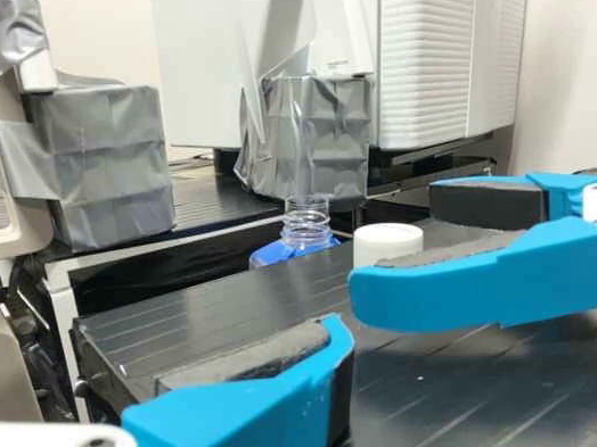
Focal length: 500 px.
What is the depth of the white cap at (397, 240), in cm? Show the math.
Real size ≈ 3.9 cm
Opposite edges: (353, 247), (423, 237)
Size in pixels = √((423 − 353)² + (247 − 237)²) = 71 px
Distance from the camera = focal length × real size ÷ size in pixels = 500 × 3.9 ÷ 71 = 27.5 cm
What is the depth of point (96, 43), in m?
1.058
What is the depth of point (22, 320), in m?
0.383
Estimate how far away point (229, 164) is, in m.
0.723
